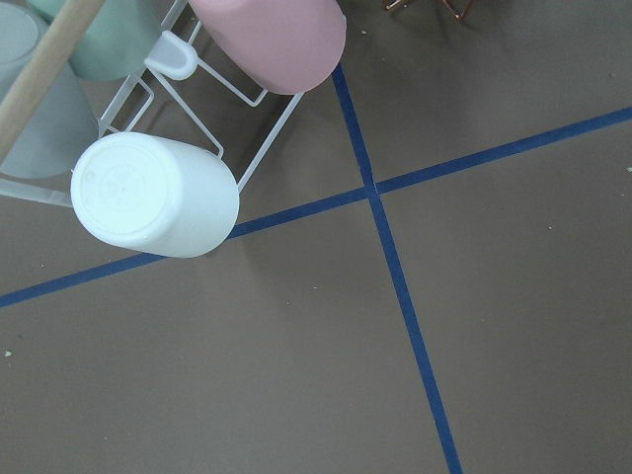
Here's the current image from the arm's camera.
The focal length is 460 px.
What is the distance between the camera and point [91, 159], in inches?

Approximately 8.8 inches.

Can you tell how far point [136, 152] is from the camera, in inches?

Approximately 8.8 inches.

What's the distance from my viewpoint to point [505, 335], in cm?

Approximately 36.2 centimetres.

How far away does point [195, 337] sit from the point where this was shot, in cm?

Approximately 38.3 centimetres.

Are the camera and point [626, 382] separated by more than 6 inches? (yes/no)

Yes.

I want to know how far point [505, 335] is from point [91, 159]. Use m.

Approximately 0.314 metres.

